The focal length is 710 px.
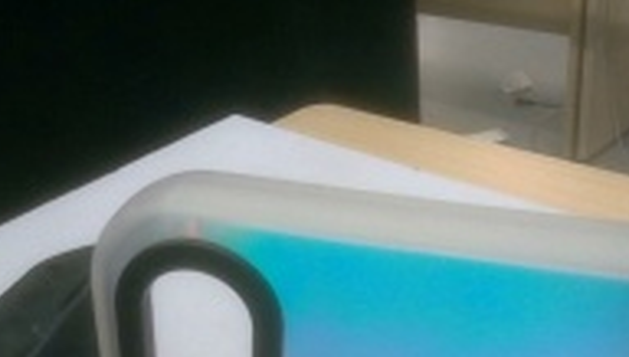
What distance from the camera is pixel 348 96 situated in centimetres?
163.3

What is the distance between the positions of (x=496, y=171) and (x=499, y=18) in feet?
4.54

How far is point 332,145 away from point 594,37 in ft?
4.29

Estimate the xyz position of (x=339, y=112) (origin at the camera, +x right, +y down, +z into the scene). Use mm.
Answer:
(22, -58, 645)

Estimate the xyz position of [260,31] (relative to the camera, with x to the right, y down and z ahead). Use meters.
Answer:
(-0.112, -0.306, 1.521)

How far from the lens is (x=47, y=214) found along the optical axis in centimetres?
49.3

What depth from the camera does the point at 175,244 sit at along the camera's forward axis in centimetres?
7.1

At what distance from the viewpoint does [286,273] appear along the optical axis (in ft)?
0.23

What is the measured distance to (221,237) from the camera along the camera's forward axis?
7.1 cm

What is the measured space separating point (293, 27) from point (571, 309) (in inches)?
61.03

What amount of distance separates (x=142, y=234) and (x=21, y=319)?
19 millimetres

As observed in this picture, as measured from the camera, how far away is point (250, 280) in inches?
2.80

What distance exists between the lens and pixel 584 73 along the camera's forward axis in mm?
1696

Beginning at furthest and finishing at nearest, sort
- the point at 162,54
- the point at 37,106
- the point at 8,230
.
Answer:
the point at 162,54, the point at 37,106, the point at 8,230

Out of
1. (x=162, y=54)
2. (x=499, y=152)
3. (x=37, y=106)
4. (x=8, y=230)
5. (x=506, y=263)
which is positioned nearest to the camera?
(x=506, y=263)

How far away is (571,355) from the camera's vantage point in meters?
0.07

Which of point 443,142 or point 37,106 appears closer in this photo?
point 443,142

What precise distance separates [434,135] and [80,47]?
81.0 centimetres

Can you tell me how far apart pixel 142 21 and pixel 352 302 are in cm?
129.9

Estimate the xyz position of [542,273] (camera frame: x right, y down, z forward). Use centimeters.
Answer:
(2.2, 0.9, 6.7)

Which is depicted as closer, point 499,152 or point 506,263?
point 506,263

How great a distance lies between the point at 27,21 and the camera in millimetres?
1120

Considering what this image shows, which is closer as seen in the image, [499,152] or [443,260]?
[443,260]
